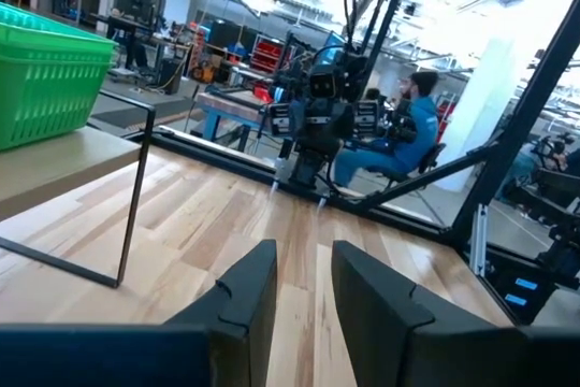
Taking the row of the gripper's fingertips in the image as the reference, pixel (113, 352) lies below it.
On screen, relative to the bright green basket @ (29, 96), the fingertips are lower.
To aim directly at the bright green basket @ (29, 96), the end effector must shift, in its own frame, up.
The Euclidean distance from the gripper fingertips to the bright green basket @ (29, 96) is 19 cm.
